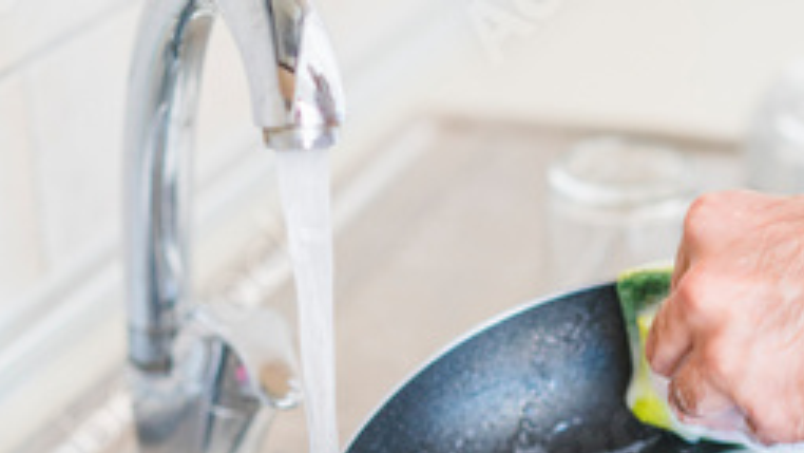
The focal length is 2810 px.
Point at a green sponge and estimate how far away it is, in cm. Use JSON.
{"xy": [640, 375], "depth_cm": 95.5}
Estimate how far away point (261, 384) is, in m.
1.01
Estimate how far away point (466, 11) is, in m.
1.50
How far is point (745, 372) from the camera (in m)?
0.85
